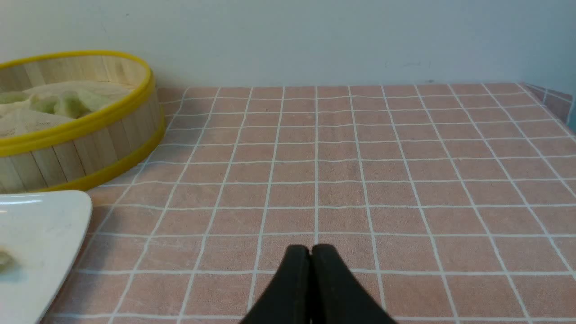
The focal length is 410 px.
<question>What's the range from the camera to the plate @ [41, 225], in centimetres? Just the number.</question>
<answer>36.7</answer>
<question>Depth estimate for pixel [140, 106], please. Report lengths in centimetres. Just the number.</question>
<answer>44.7</answer>
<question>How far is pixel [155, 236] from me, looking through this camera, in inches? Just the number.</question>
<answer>14.0</answer>
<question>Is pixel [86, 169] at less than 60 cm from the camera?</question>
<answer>Yep</answer>
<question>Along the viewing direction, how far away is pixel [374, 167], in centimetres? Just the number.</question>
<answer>42.7</answer>
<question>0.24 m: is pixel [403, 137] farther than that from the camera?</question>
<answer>Yep</answer>
